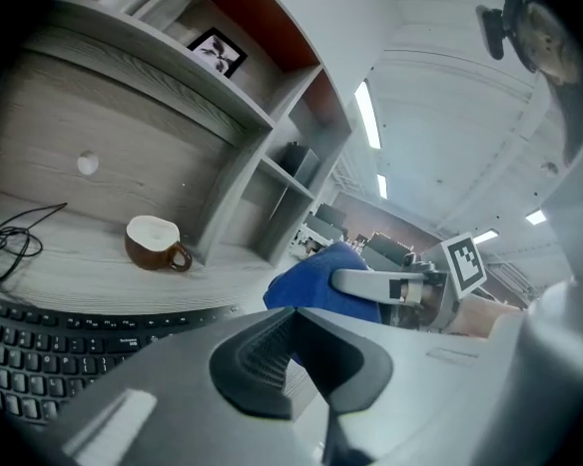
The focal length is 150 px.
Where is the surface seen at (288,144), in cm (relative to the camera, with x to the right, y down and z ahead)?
(-1.2, -30.2, 47.0)

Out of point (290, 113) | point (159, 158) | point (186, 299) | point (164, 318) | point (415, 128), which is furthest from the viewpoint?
point (415, 128)

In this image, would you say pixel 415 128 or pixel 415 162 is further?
pixel 415 162

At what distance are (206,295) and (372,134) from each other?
2613mm

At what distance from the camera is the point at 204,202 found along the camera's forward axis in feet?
1.229

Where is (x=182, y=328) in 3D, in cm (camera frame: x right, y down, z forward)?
(-13.0, 11.4, 13.8)

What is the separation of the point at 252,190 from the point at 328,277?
15.63 inches

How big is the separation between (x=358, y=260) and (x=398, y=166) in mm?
3633

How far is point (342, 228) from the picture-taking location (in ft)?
9.186

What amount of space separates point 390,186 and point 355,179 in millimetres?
1118

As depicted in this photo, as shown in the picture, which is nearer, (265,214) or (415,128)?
(265,214)

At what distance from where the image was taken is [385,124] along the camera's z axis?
6.359ft

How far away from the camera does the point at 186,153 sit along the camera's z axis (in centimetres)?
28.6

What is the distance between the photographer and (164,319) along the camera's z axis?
13.0cm

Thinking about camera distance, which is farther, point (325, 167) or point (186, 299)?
point (325, 167)

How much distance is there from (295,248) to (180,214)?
11.487 ft

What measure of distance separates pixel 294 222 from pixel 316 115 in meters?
0.386

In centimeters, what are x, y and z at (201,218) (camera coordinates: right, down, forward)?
(-24.3, -4.1, 37.0)

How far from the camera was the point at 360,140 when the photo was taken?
270.6 cm

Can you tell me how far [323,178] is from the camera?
0.481 metres

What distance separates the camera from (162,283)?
0.657 feet

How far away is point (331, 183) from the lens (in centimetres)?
514.2

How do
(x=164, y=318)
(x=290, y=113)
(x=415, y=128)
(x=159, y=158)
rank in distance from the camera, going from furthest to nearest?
(x=415, y=128) → (x=290, y=113) → (x=159, y=158) → (x=164, y=318)
